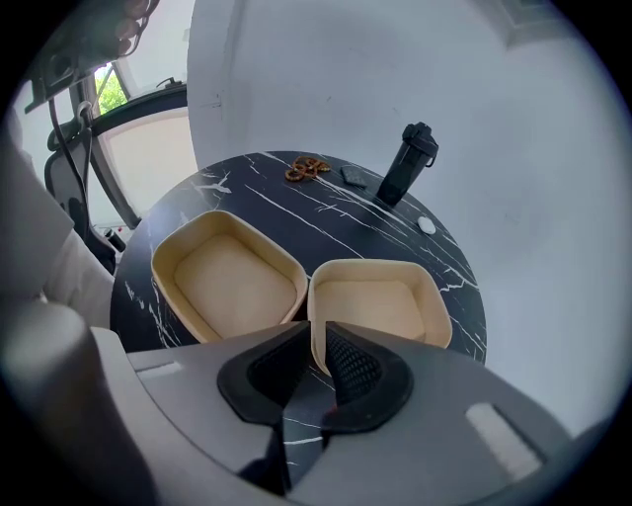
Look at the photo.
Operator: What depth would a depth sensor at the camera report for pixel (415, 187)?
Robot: 60.1 cm
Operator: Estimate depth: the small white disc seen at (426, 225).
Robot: 34.6 cm
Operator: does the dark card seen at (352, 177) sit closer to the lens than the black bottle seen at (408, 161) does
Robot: No
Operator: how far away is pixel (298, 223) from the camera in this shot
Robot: 25.8 cm
